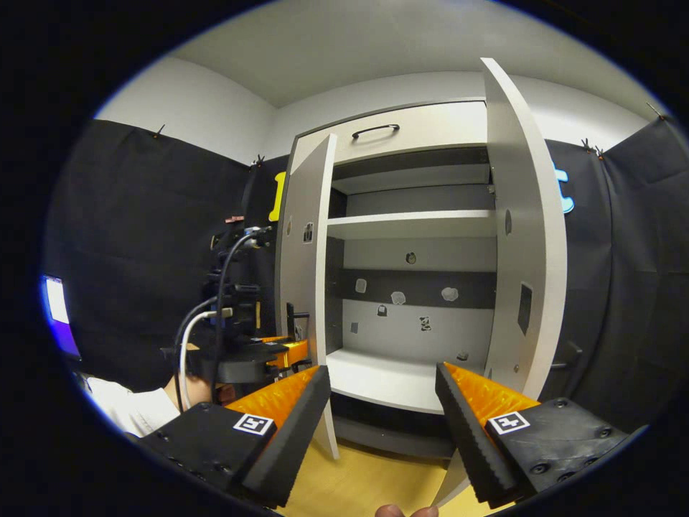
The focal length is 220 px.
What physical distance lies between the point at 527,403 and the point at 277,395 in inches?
5.32

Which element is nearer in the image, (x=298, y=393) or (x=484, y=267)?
(x=298, y=393)

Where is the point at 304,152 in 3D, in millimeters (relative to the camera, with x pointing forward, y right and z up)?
(469, -111, 299)

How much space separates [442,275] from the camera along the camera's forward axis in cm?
54.9

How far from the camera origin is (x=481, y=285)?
1.583ft

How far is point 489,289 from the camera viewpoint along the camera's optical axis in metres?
0.47

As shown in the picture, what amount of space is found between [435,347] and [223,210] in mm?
1164

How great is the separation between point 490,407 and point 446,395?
0.04m

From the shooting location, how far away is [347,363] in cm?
57.4

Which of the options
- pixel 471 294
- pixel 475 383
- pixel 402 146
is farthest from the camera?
pixel 471 294

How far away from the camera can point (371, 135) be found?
39.4 centimetres

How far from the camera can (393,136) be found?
0.36 metres

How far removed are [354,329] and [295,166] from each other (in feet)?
1.95

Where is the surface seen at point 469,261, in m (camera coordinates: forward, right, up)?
(0.508, 0.329, -0.005)

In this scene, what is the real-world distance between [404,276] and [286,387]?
0.55 m

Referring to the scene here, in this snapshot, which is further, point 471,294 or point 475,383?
point 471,294

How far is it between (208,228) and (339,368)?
960 millimetres

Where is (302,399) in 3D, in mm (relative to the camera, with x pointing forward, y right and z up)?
(92, -28, -85)

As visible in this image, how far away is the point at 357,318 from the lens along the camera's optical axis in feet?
2.29

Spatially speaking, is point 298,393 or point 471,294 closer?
point 298,393

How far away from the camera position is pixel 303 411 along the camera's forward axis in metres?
0.08

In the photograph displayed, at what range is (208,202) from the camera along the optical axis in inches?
36.82

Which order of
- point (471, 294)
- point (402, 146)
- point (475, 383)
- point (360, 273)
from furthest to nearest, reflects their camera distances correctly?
point (360, 273), point (471, 294), point (402, 146), point (475, 383)
